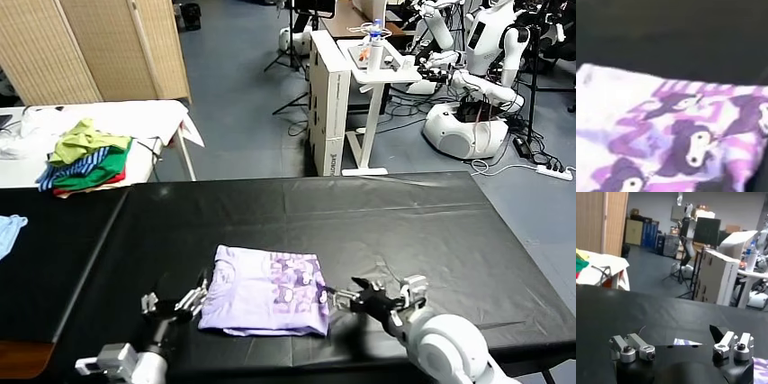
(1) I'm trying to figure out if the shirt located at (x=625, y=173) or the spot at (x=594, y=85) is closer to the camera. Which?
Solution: The shirt located at (x=625, y=173).
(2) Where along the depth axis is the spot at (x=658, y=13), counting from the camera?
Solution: Approximately 0.540 m.
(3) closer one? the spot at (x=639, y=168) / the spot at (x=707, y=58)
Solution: The spot at (x=639, y=168).
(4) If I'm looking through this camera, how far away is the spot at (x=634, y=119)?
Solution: Approximately 0.311 m.
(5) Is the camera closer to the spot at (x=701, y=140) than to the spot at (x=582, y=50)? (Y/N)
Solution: Y.
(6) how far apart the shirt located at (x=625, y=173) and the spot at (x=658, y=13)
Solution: Approximately 0.311 m.
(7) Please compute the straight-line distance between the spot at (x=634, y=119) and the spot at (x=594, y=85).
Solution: Approximately 0.119 m.
